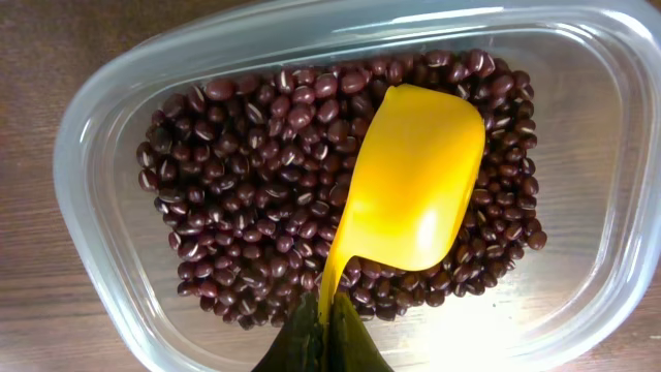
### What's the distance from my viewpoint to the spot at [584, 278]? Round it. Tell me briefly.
The camera depth at the spot at [584, 278] is 7 in.

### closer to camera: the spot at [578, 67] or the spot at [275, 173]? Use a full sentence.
Depth-wise, of the spot at [578, 67] and the spot at [275, 173], the nearer is the spot at [275, 173].

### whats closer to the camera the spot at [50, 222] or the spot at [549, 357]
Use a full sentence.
Measured from the camera, the closer of the spot at [50, 222] and the spot at [549, 357] is the spot at [50, 222].

